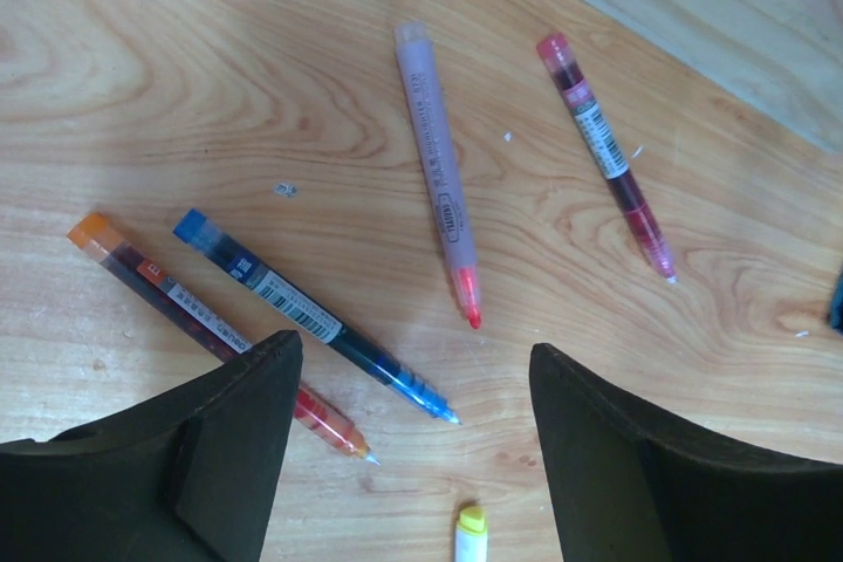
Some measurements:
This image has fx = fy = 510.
Input: How far in front of the end effector tip, along its axis, is the red pen @ (554, 47) (centimeters)? Roughly is fine.
Output: 10 centimetres.
Input: How far is the blue-black pen @ (194, 231) displaced sideways from the gripper fingers (centimeters)? Roughly is fine.
Output: Left 6 centimetres.
Input: Forward distance along the tool axis, fingertips to the blue-black pen @ (194, 231) (centimeters)? Roughly is fine.
Output: 2 centimetres.
Input: What distance separates the purple pen @ (416, 53) from the camera (centimeters)? Roughly is fine.
Output: 16 centimetres.
Input: Would you say the red pen @ (554, 47) is left or right of the gripper?
Output: Right.
